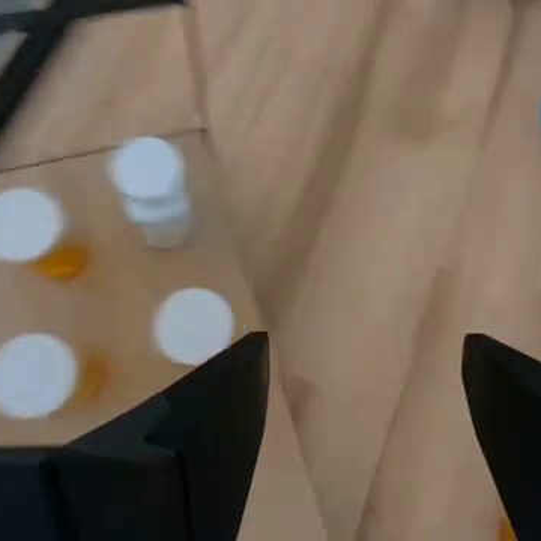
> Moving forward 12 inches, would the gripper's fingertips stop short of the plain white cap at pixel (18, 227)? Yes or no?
no
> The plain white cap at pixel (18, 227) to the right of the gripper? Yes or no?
no
